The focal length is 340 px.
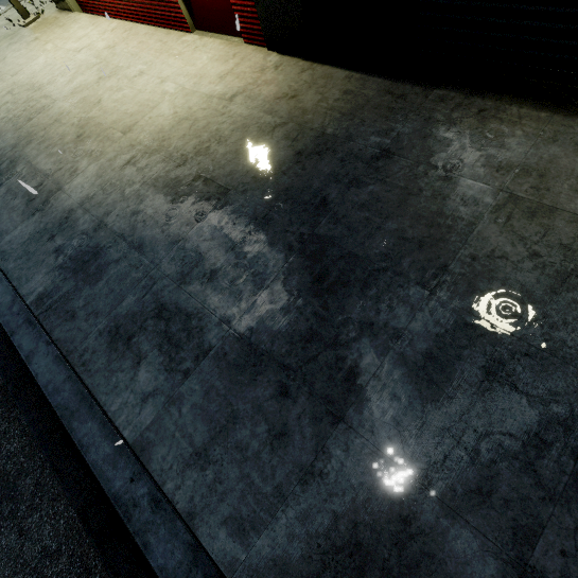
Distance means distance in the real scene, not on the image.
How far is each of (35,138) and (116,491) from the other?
6.07 metres

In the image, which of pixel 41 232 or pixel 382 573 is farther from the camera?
pixel 41 232

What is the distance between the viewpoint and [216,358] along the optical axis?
3022mm

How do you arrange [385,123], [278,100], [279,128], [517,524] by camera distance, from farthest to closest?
[278,100]
[279,128]
[385,123]
[517,524]

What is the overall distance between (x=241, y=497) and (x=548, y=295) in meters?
2.73

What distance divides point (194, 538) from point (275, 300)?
1862mm

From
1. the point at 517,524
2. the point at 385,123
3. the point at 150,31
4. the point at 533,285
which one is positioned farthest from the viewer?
the point at 150,31

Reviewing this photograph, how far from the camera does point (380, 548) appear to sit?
7.13 feet

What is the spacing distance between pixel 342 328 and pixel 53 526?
301 centimetres

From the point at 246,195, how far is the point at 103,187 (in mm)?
2243

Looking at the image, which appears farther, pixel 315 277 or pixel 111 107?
pixel 111 107

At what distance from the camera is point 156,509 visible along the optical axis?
8.39ft

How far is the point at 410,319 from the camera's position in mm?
2770

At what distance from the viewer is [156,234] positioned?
3.93 m

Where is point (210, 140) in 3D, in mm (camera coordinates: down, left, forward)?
(-2025, 1070, 4525)

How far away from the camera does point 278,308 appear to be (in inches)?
122

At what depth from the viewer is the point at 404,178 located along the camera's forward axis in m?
3.44

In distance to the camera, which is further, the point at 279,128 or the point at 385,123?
the point at 279,128

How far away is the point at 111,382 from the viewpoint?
3171 millimetres

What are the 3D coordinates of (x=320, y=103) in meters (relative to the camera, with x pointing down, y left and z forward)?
(-2.41, -0.41, 4.32)

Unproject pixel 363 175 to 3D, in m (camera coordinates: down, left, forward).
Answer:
(-1.22, -0.79, 3.59)

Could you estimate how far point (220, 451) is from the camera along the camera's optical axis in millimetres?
2660

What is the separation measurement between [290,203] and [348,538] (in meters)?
2.92
